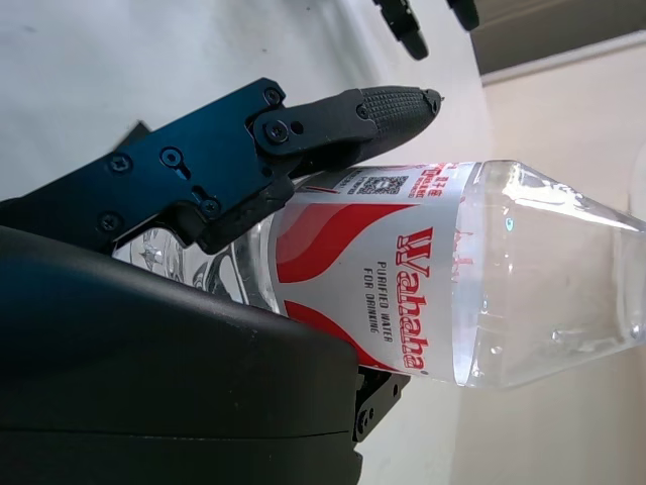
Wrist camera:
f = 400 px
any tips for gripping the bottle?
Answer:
Grip gently, thin plastic can crush
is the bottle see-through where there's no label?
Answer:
Yes, it's clear
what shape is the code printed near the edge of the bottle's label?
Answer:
Square
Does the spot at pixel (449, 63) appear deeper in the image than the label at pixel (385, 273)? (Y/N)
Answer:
Y
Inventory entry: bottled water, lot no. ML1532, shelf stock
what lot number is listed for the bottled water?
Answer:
The lot number listed is ML1532.
